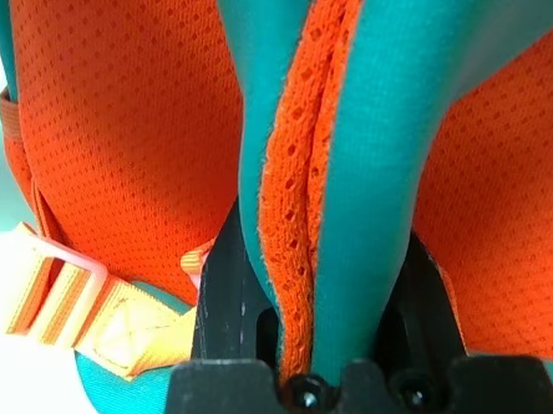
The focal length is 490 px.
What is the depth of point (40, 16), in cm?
11.5
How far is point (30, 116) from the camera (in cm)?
13.0
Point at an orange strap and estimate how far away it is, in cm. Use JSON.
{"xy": [80, 307], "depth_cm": 13.7}
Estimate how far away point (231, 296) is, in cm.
8.0
